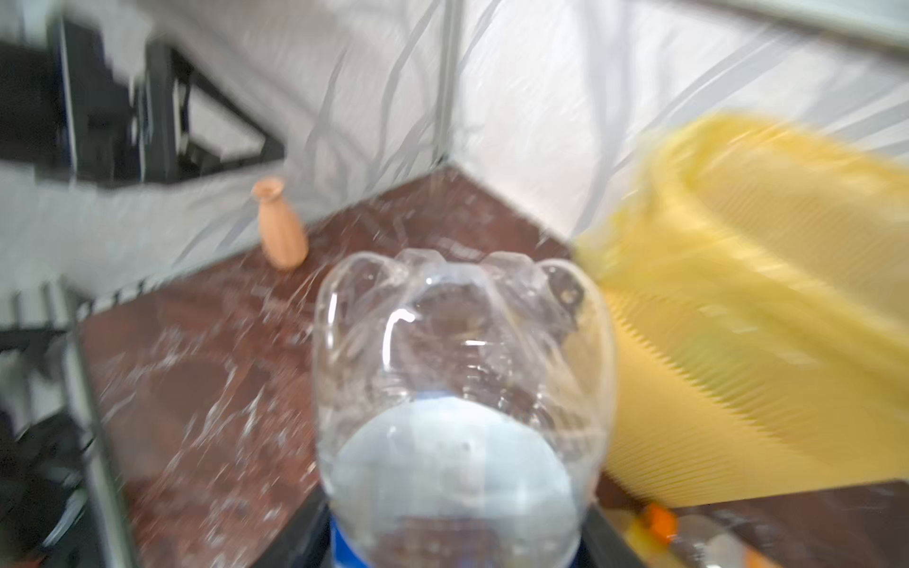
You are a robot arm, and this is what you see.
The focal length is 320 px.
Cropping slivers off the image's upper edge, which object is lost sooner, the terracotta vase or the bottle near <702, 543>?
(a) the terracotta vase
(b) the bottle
a
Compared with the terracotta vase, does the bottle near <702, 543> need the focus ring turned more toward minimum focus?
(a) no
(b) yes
b
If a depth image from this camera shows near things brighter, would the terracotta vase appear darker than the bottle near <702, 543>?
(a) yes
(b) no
a
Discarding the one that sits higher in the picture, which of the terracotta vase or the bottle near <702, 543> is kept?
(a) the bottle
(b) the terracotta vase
a
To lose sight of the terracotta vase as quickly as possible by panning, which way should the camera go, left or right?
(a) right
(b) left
a
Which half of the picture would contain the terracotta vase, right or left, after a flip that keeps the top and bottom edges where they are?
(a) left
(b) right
b
